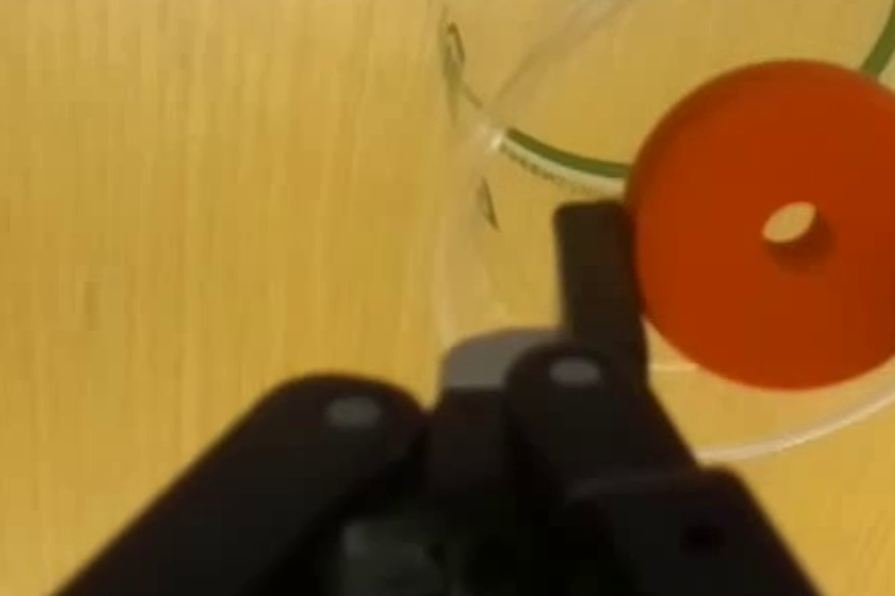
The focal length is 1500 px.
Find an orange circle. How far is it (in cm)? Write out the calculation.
Pixel: (792, 307)
Edges: (776, 61), (819, 387)
Apparent size = √((819 − 776)² + (387 − 61)²) = 329 px
Physical size ≈ 3.6 cm
Depth = focal length × physical size / apparent size = 1500 × 3.6 / 329 = 16.4 cm
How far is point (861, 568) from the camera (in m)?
0.435
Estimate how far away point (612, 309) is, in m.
0.140
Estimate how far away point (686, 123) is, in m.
0.156
